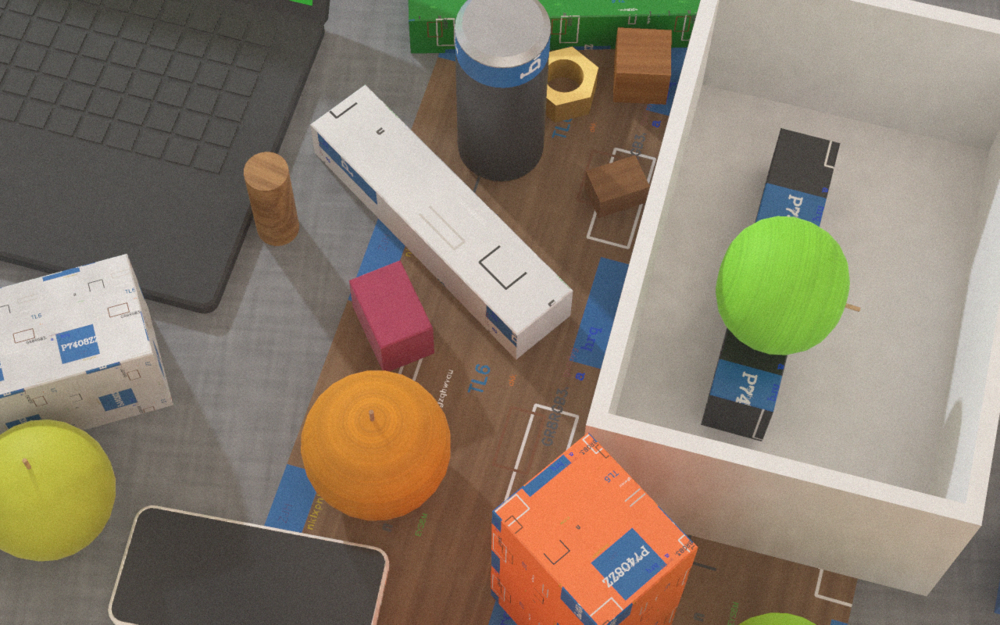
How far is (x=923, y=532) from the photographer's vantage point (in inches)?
35.61

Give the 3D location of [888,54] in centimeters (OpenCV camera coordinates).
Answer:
(22.7, -15.1, 104.6)

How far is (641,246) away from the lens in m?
0.942

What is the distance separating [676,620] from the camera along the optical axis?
978mm

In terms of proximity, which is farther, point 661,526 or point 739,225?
point 739,225

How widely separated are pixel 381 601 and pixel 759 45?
0.398m

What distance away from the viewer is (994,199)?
103.6 centimetres

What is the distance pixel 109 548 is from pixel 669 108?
0.433m

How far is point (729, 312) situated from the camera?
0.956m

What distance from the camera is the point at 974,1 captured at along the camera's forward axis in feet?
3.797

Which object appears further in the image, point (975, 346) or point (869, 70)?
point (869, 70)

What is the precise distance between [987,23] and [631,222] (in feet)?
0.774

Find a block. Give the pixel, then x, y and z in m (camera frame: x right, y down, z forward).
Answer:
[392, 316], at (-0.061, 0.002, 1.016)

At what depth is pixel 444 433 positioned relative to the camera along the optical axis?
96.7cm

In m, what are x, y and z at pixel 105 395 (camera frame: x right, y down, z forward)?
(-0.219, 0.046, 0.992)

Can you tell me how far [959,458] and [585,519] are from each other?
215mm

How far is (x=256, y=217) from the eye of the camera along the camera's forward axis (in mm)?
1052

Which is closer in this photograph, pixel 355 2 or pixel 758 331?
pixel 758 331
